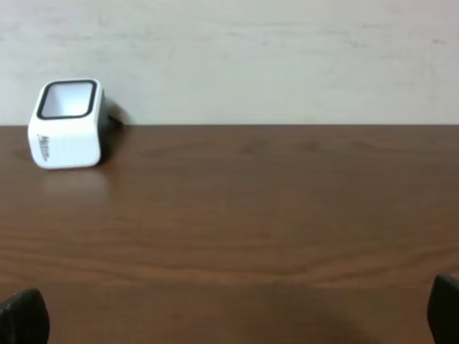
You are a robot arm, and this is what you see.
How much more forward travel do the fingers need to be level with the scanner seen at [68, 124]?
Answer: 37.8 cm.
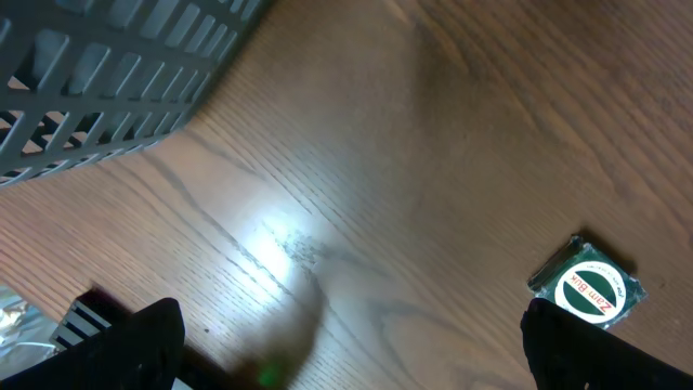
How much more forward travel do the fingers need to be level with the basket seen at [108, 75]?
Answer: 10.5 cm.
